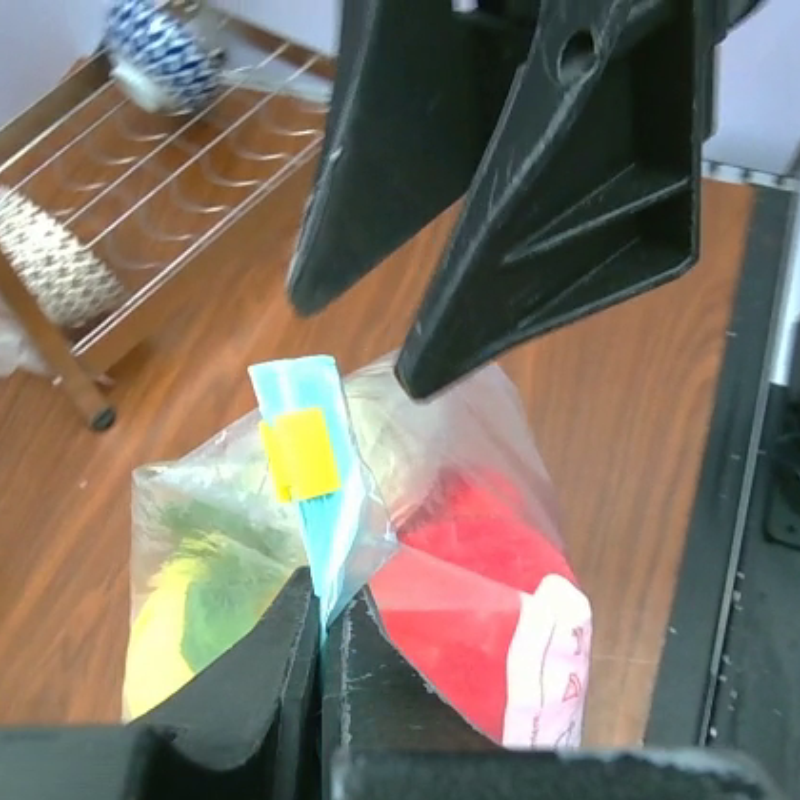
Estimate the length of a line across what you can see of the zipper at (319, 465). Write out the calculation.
Real span: about 4.0 cm
Endpoints: (286, 360), (359, 589)
Span in the image = sqrt((359 - 286)^2 + (589 - 360)^2) = 240 px
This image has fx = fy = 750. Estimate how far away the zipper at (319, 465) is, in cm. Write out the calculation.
Distance = focal length * real span / span in the image = 750 * 4.0 / 240 = 12.5 cm
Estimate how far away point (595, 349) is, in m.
0.588
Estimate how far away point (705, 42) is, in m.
0.151
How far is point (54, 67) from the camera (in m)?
0.756
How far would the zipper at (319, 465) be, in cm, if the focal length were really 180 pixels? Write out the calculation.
Distance = focal length * real span / span in the image = 180 * 4.0 / 240 = 3.0 cm
